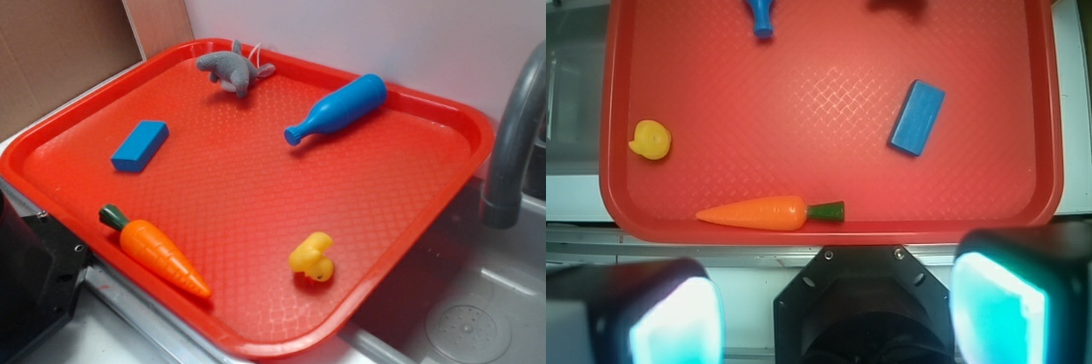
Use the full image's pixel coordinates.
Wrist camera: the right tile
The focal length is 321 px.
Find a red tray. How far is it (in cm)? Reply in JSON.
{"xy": [828, 122], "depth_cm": 27.3}
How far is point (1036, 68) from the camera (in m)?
0.275
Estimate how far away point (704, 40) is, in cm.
27.5
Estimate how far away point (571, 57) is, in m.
0.280
